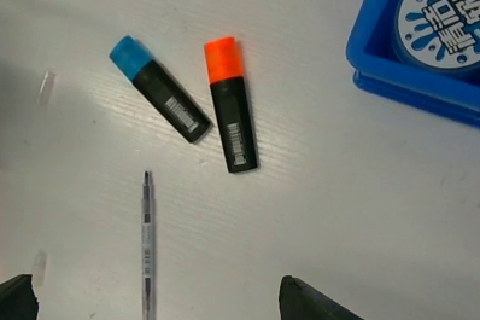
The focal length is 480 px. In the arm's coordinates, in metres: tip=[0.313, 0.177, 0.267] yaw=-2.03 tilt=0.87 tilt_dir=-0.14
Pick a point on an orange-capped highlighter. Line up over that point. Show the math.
Orange-capped highlighter: at (230, 104)
Going straight down, the gripper lands at: (278, 233)
Offset right in the picture ≈ -0.035 m
Offset up in the picture ≈ 0.101 m
Picture right, in the arm's axes = (cos(yaw), sin(yaw)) = (cos(-2.03), sin(-2.03)) = (-0.443, -0.896)
Picture up, in the arm's axes = (-sin(yaw), cos(yaw)) = (0.896, -0.443)
Move = offset right × picture right + offset up × picture up = -0.035 × (-0.443, -0.896) + 0.101 × (0.896, -0.443) = (0.106, -0.013) m
Goal = tip + move = (0.313, 0.177) + (0.106, -0.013) = (0.419, 0.164) m
Length of the move = √(0.106² + (-0.013)²) = 0.107 m
Lined up before moving (within 0.02 m)? 0.107 ≥ 0.02, so no
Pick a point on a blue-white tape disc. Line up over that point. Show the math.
Blue-white tape disc: at (460, 6)
Going straight down, the gripper lands at: (278, 233)
Offset right in the picture ≈ 0.111 m
Offset up in the picture ≈ 0.135 m
Picture right, in the arm's axes = (cos(yaw), sin(yaw)) = (cos(-2.03), sin(-2.03)) = (-0.443, -0.896)
Picture up, in the arm's axes = (-sin(yaw), cos(yaw)) = (0.896, -0.443)
Move = offset right × picture right + offset up × picture up = 0.111 × (-0.443, -0.896) + 0.135 × (0.896, -0.443) = (0.072, -0.159) m
Goal = tip + move = (0.313, 0.177) + (0.072, -0.159) = (0.385, 0.018) m
Length of the move = √(0.072² + (-0.159)²) = 0.175 m
Lined up before moving (within 0.02 m)? 0.175 ≥ 0.02, so no
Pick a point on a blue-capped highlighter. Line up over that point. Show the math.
Blue-capped highlighter: at (162, 88)
Going straight down, the gripper lands at: (278, 233)
Offset right in the picture ≈ -0.093 m
Offset up in the picture ≈ 0.117 m
Picture right, in the arm's axes = (cos(yaw), sin(yaw)) = (cos(-2.03), sin(-2.03)) = (-0.443, -0.896)
Picture up, in the arm's axes = (-sin(yaw), cos(yaw)) = (0.896, -0.443)
Move = offset right × picture right + offset up × picture up = -0.093 × (-0.443, -0.896) + 0.117 × (0.896, -0.443) = (0.146, 0.031) m
Goal = tip + move = (0.313, 0.177) + (0.146, 0.031) = (0.459, 0.208) m
Length of the move = √(0.146² + 0.031²) = 0.149 m
Lined up before moving (within 0.02 m)? 0.149 ≥ 0.02, so no
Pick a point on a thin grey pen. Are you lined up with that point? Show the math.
Thin grey pen: at (148, 251)
Going straight down, the gripper lands at: (278, 233)
Offset right in the picture ≈ -0.111 m
Offset up in the picture ≈ -0.018 m
Picture right, in the arm's axes = (cos(yaw), sin(yaw)) = (cos(-2.03), sin(-2.03)) = (-0.443, -0.896)
Picture up, in the arm's axes = (-sin(yaw), cos(yaw)) = (0.896, -0.443)
Move = offset right × picture right + offset up × picture up = -0.111 × (-0.443, -0.896) + (-0.018) × (0.896, -0.443) = (0.033, 0.107) m
Goal = tip + move = (0.313, 0.177) + (0.033, 0.107) = (0.346, 0.284) m
Length of the move = √(0.033² + 0.107²) = 0.112 m
Lined up (within 0.02 m)? 0.112 ≥ 0.02, so no
